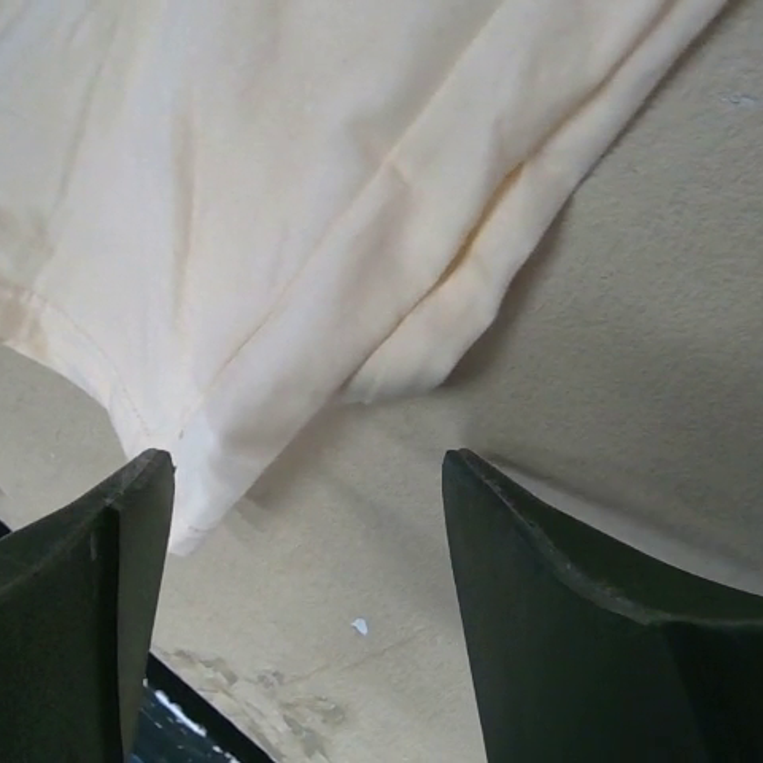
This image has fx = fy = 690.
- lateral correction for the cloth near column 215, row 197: left
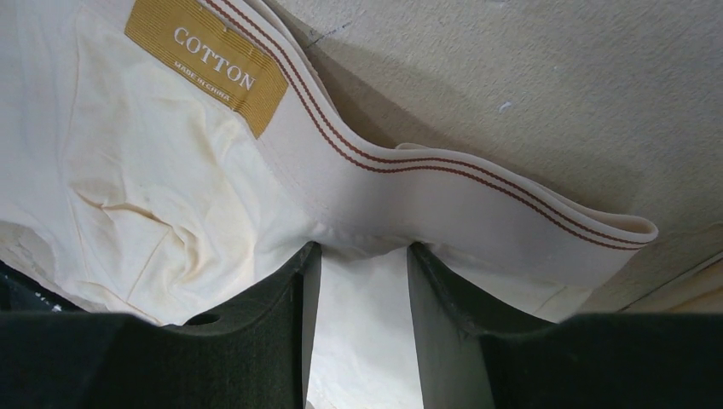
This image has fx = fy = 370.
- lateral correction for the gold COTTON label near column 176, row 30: left
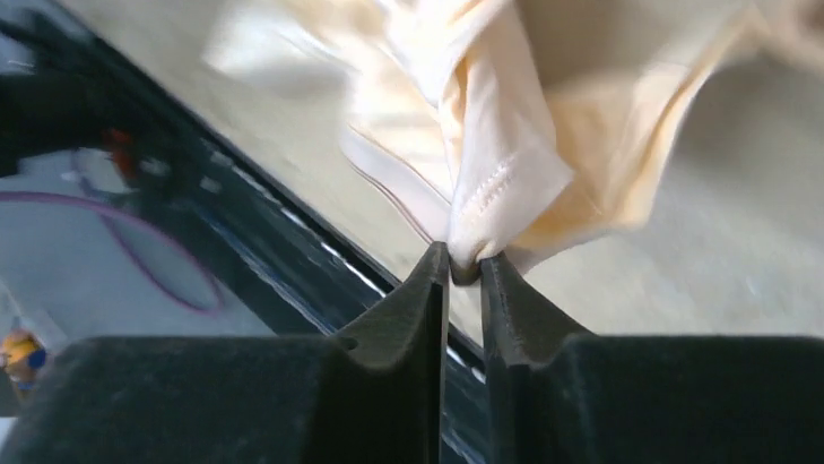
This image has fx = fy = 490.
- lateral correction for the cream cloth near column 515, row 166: right
